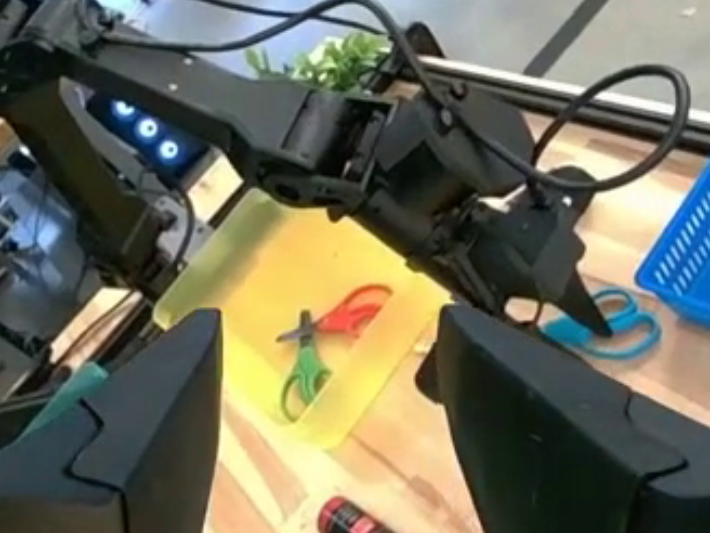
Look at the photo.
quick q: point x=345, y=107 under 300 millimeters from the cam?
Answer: no
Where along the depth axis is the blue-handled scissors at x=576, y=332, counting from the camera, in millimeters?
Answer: 550 millimeters
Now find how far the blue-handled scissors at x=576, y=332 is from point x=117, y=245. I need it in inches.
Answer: 16.8 inches
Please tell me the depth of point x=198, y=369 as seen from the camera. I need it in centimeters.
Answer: 8.3 centimeters
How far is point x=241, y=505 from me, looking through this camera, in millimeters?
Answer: 619 millimeters
